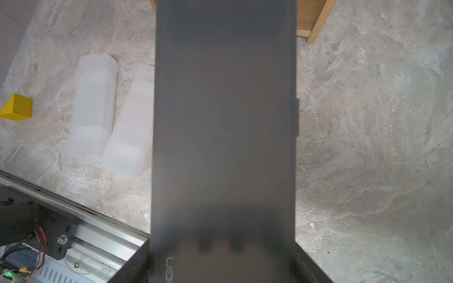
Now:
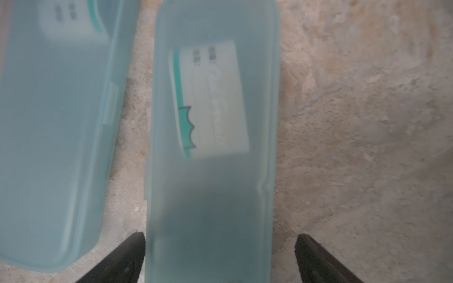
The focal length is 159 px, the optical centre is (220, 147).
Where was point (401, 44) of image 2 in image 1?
[320, 126]
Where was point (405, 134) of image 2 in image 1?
[320, 160]
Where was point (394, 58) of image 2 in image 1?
[317, 131]
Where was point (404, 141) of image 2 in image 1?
[320, 163]
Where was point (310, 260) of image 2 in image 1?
on the gripper
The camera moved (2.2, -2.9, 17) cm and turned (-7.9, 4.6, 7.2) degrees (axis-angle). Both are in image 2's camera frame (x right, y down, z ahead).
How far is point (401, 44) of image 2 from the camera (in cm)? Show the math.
Same point in image 1: (320, 126)
Lens distortion: small, but non-square pixels can throw off triangulation
Estimated depth ≈ 10.3 cm
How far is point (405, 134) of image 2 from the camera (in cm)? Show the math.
Same point in image 1: (320, 160)
Lens distortion: small
Without the rotation = (320, 160) rotated by (7.9, -4.6, -7.2) degrees = (303, 127)
Parallax in x = 303 − 405 = -102 px
Pixels from centre = 303 − 220 = 83 px
Depth = (focal length × move right − pixels from centre × move ahead) ÷ parallax = (159 × 2.2 − 83 × 17) ÷ (-102) = (349.8 − 1411) ÷ (-102) = -1061.2 ÷ (-102) = 10.4 cm
